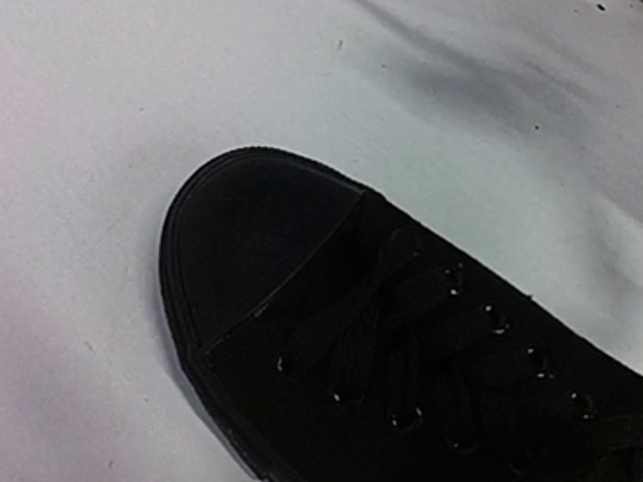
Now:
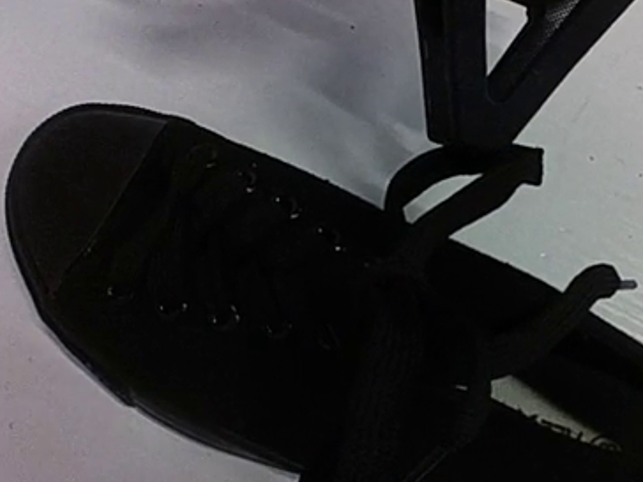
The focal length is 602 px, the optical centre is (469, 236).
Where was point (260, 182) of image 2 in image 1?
[465, 285]
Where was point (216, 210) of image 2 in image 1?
[419, 307]
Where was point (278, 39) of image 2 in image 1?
[461, 123]
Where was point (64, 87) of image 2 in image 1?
[227, 116]
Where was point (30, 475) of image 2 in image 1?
out of view
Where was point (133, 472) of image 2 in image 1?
out of view
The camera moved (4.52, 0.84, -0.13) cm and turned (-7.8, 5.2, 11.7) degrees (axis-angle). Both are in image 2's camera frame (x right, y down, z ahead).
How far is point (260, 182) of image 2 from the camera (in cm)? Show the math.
In image 1: (465, 285)
Lens distortion: too large to triangulate
Depth by eye ≈ 16.7 cm
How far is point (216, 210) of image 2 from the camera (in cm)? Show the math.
In image 1: (419, 307)
Lens distortion: too large to triangulate
Depth by eye ≈ 15.8 cm
